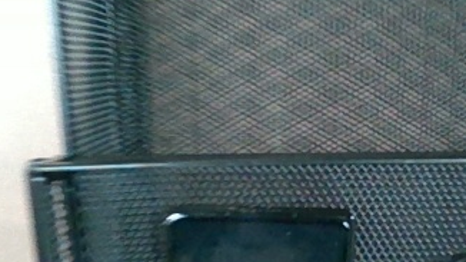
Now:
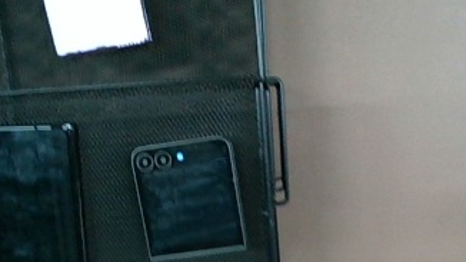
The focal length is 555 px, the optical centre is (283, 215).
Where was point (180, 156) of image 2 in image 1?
out of view
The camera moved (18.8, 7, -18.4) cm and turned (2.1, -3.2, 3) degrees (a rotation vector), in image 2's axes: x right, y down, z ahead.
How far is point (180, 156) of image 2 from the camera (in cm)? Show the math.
In image 1: out of view, so can't triangulate
Depth by eye ≈ 39.2 cm
